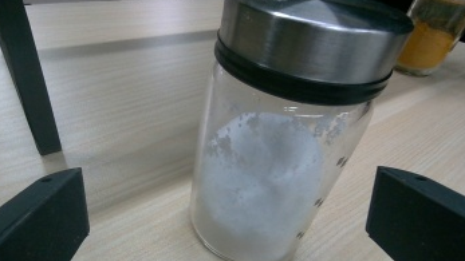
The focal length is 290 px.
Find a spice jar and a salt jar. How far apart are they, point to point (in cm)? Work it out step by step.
Spice jar: at (441, 12), depth ≈ 32.2 cm
Salt jar: at (307, 48), depth ≈ 8.0 cm
Offset across the image ≈ 27.0 cm
Depth offset = 32.2 − 8.0 = 24.2 cm
Total distance = √(offset across the image² + depth offset²) = √(27.0² + 24.2²) = 36.3 cm
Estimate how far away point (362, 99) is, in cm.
9.0
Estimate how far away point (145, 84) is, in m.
0.282
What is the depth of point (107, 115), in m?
0.235
